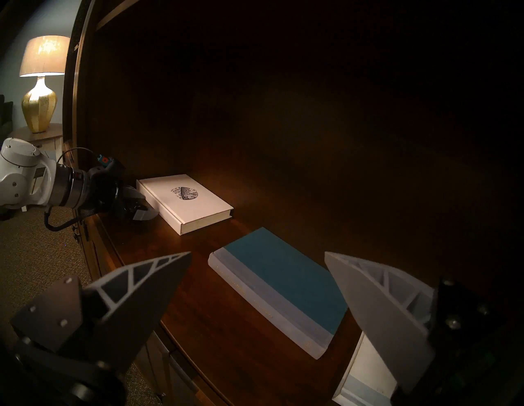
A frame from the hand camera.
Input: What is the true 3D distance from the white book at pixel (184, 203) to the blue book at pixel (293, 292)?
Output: 32.6 centimeters
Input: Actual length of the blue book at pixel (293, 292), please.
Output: 23.8 centimeters
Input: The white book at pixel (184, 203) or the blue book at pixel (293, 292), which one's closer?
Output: the blue book
